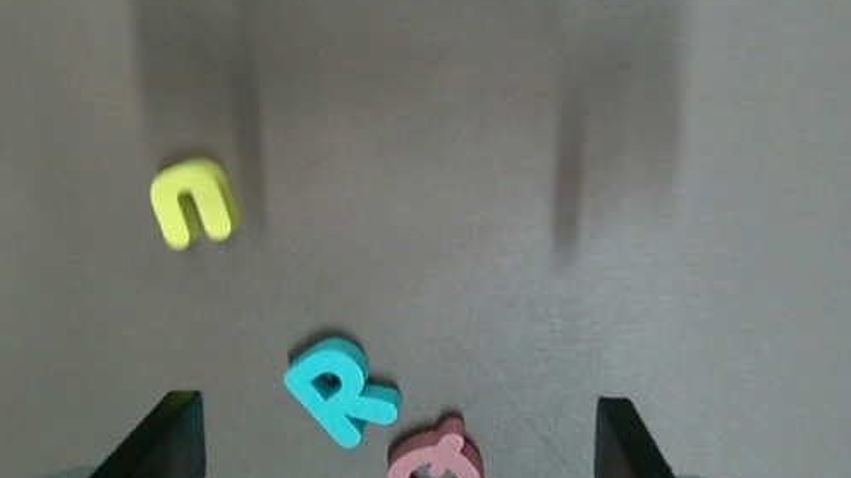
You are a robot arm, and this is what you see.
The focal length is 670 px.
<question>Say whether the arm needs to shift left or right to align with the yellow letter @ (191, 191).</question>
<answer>Left.</answer>
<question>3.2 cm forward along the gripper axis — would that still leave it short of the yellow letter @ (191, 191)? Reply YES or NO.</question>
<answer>YES.</answer>
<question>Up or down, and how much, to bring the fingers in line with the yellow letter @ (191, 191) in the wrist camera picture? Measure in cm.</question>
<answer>Up by 5.4 cm.</answer>
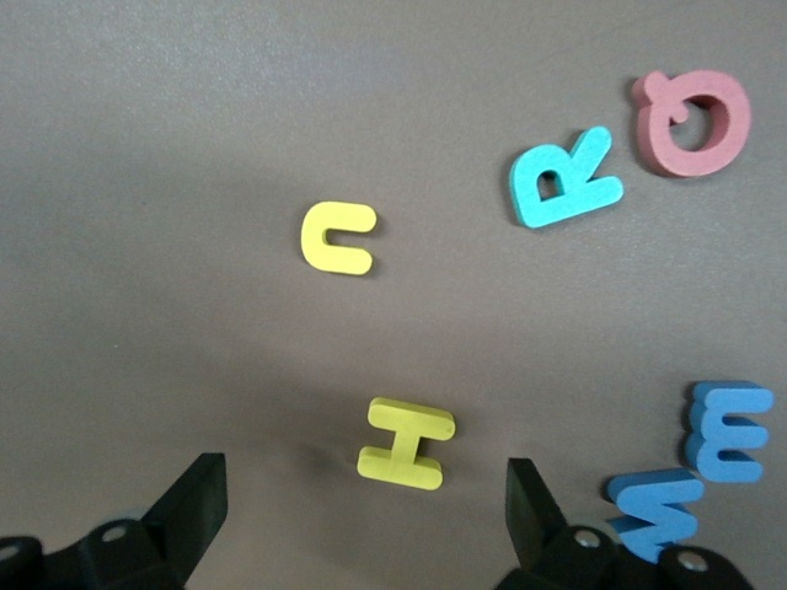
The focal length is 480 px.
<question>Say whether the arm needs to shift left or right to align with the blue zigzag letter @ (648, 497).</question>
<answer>Right.</answer>
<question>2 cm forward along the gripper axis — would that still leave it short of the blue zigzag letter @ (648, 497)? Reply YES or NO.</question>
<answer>NO.</answer>
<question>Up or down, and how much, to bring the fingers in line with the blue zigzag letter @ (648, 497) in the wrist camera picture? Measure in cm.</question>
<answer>Down by 1.1 cm.</answer>
